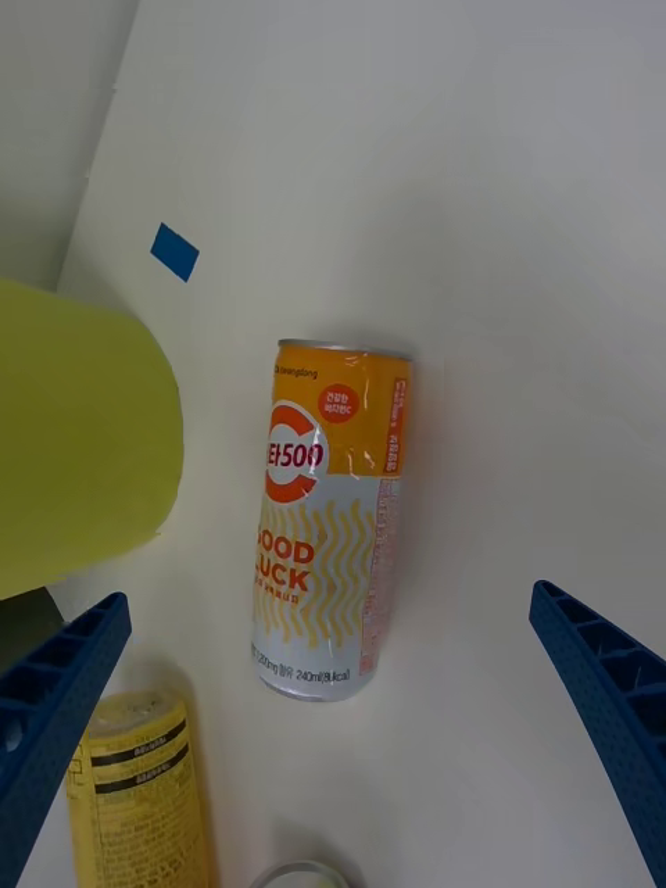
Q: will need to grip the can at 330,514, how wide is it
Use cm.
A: 5.2
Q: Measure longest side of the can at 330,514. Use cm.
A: 12.7
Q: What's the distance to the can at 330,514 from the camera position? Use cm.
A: 19.0
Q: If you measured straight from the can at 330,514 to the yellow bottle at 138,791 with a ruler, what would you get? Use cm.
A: 18.7
